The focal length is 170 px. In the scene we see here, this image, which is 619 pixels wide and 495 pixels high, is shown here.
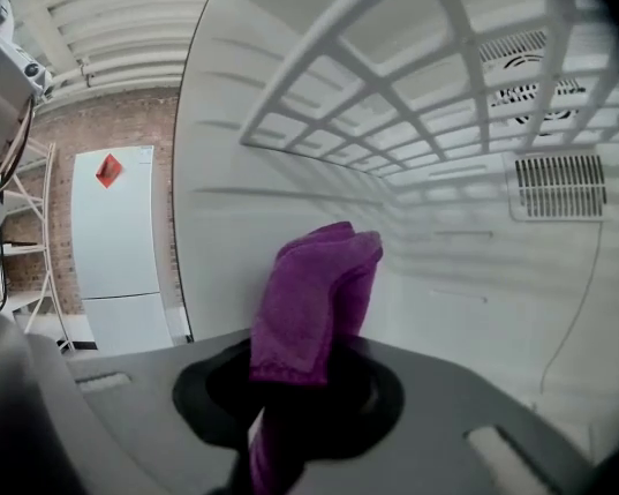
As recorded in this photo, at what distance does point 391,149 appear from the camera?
0.110 m

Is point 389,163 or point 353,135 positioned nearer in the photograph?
point 353,135

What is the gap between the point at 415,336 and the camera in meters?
0.178

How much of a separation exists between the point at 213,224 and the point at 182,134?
53mm

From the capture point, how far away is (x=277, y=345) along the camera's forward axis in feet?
0.238

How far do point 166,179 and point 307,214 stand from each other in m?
1.548

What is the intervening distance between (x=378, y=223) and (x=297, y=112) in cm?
13.4

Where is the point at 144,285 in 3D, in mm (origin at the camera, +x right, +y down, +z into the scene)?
(-832, 202, 657)

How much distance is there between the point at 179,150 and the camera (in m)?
0.069

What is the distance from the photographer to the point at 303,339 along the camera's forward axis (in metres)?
0.075

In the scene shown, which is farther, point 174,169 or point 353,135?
point 353,135

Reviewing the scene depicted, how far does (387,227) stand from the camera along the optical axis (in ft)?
0.606

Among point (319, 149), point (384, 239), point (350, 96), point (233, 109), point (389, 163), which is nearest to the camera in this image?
point (350, 96)

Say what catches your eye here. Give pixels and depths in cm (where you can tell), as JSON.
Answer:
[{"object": "purple cloth", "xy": [314, 297], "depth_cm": 8.4}, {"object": "slatted vent", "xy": [555, 181]}]

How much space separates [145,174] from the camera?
62.4 cm

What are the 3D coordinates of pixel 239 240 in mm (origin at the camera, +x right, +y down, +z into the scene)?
(-39, -4, 92)

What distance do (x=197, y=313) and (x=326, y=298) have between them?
71 millimetres

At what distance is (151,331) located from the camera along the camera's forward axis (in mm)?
671
